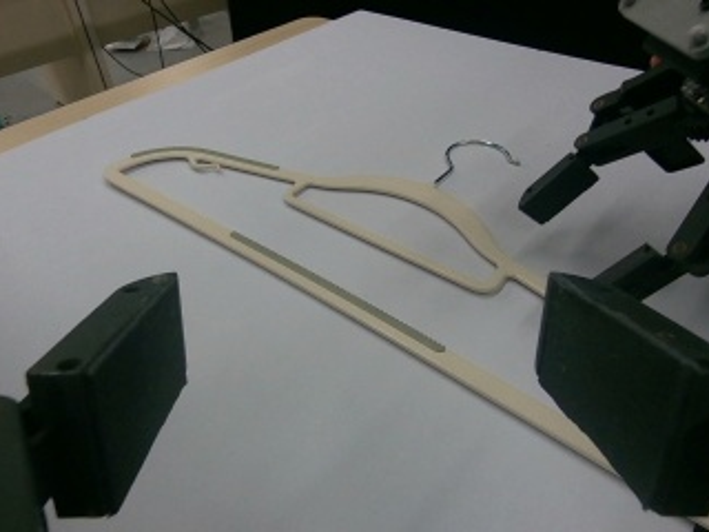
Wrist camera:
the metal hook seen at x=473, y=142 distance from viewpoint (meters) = 0.387
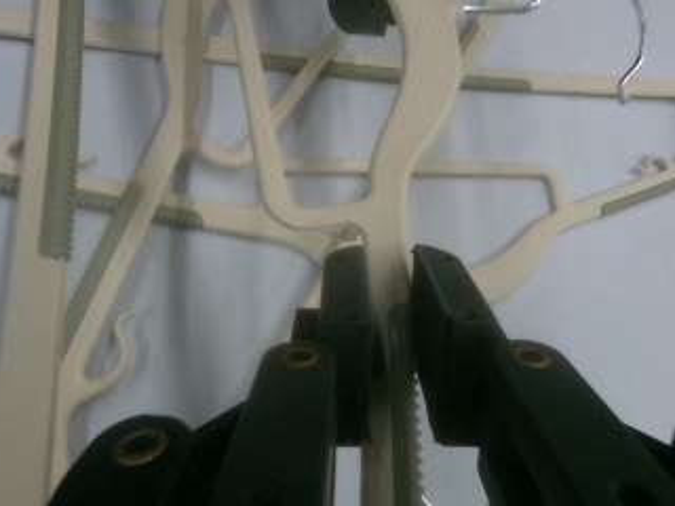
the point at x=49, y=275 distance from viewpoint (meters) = 0.150
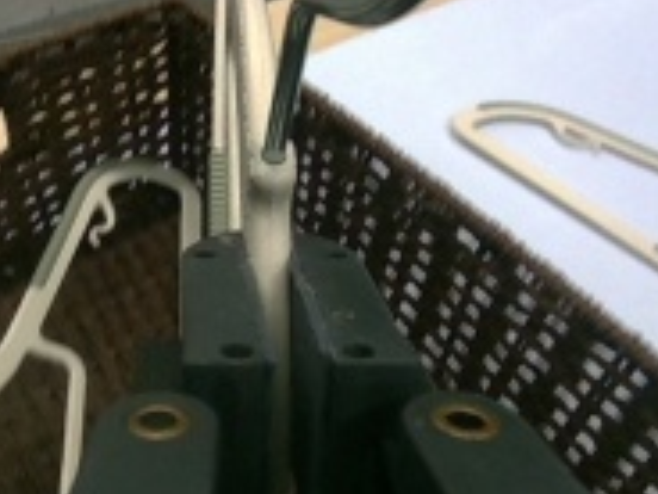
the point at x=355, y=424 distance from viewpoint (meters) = 0.079
